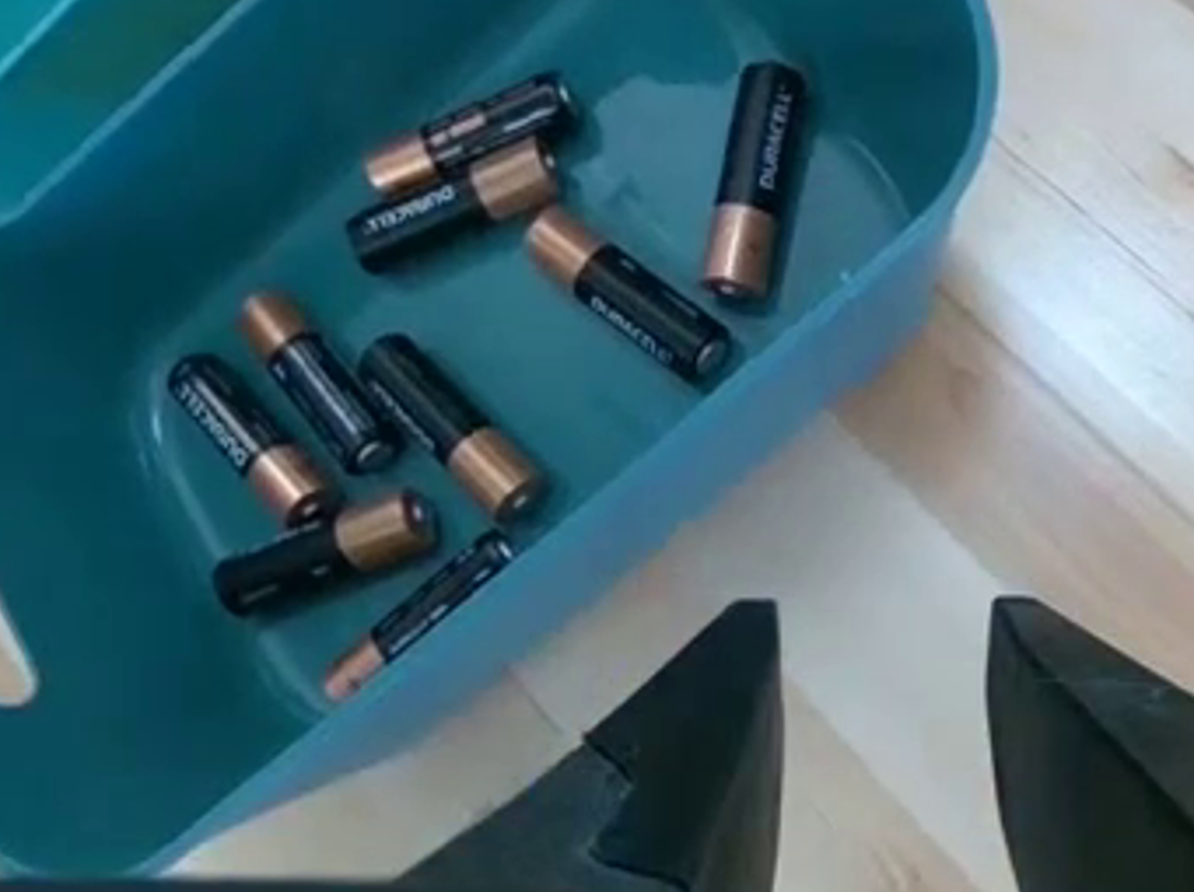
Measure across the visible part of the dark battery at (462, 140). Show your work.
True span ≈ 5.0 cm
Opposite edges: (368, 178), (569, 98)
Span in pixels = √((569 − 368)² + (178 − 98)²) = 216 px
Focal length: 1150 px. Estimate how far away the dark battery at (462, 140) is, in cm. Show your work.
Depth = focal length × true span / span in pixels = 1150 × 5.0 / 216 = 26.6 cm
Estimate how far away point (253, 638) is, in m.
0.253
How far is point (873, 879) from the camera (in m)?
0.220
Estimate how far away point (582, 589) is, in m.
0.216
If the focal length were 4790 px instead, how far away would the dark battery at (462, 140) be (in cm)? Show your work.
Depth = focal length × true span / span in pixels = 4790 × 5.0 / 216 = 110.9 cm
